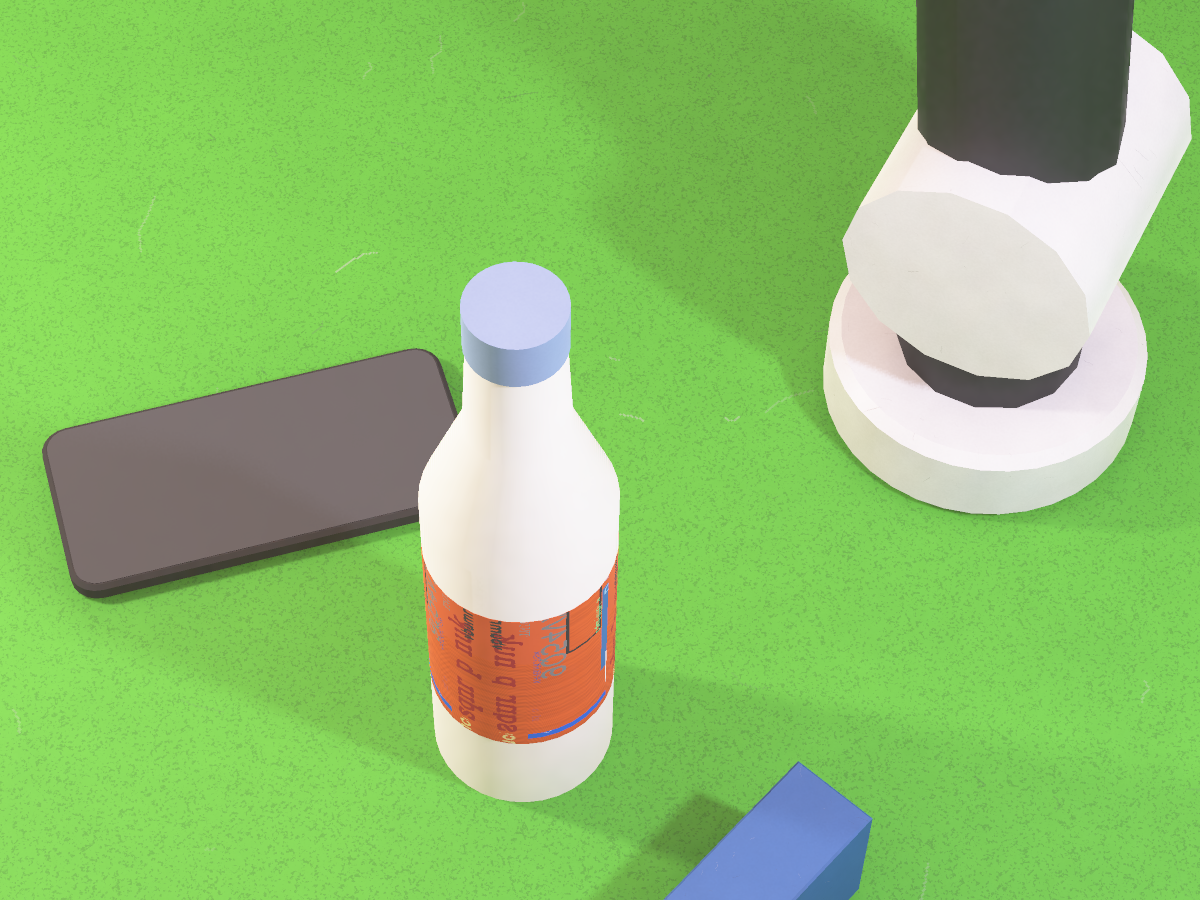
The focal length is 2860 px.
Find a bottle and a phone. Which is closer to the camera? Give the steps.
Bottle: pixel (520, 552), depth ≈ 82.7 cm
Phone: pixel (246, 472), depth ≈ 101.0 cm
Comparison: 82.7 < 101.0
Closer to the camera: bottle
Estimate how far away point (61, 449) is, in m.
1.01
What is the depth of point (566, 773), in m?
0.94
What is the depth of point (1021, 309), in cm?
92.1
